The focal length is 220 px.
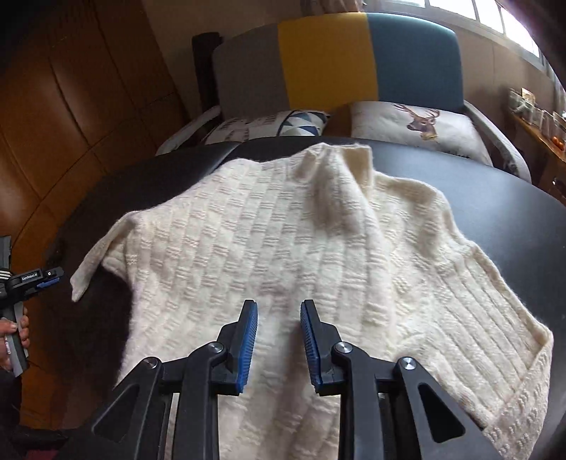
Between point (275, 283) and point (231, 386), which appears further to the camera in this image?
point (275, 283)

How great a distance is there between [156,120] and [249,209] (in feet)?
4.658

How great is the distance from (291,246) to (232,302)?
6.3 centimetres

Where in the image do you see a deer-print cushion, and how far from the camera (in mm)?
(417, 124), 483 mm

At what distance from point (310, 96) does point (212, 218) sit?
0.793 metres

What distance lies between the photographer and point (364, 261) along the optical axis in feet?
0.445

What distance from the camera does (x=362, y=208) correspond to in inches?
6.45

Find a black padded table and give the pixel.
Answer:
(495, 197)

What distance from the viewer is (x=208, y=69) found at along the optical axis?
2.564 ft

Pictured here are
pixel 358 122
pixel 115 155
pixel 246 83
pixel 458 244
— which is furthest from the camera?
pixel 115 155

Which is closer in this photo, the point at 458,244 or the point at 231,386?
the point at 231,386

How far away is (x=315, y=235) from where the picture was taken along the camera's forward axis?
17.3 centimetres

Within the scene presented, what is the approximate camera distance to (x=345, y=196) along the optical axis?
0.577ft

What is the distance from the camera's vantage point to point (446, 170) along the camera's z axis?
24.8cm

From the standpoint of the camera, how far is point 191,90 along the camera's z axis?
3.605 feet

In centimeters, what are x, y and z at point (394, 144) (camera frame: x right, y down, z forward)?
(20.5, -18.0, 31.4)

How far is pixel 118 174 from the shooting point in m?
0.619

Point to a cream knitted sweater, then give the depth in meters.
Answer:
(304, 247), 0.167 meters

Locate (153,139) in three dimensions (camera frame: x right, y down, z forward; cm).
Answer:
(-81.4, -69.8, 112.9)

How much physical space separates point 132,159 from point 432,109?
1515mm
